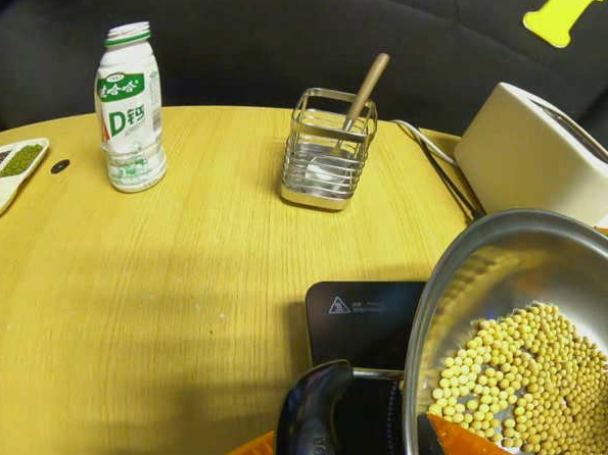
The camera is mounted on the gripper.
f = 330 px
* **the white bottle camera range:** 0.245 m
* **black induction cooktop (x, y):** (363, 312)
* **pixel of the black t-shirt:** no black t-shirt visible
